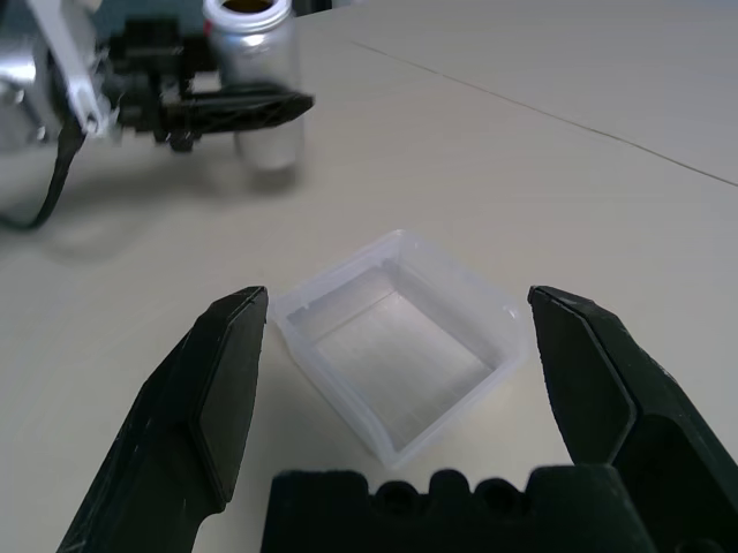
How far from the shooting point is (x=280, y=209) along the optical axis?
39.3 cm

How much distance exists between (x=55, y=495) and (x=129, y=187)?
295mm

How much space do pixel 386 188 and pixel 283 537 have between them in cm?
37.1

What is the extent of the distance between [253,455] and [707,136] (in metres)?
0.516

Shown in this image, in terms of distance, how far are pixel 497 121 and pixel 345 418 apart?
0.386m

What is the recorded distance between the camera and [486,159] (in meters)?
0.439

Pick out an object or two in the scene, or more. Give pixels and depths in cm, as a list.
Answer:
- box [398, 347]: 28.3 cm

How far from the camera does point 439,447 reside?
0.234 metres

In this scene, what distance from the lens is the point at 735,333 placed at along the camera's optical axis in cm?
27.5

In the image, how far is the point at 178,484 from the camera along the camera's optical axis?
77 millimetres

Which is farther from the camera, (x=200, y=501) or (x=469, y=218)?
(x=469, y=218)

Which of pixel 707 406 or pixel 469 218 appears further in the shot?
pixel 469 218

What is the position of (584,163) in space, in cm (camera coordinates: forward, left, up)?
(42.7, -20.9, 10.7)

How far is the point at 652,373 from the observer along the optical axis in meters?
0.084

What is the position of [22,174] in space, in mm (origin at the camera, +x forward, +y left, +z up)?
(460, 347, 104)

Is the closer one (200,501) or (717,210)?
(200,501)

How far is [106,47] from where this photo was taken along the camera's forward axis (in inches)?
11.04

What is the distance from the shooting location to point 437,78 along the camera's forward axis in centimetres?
60.3
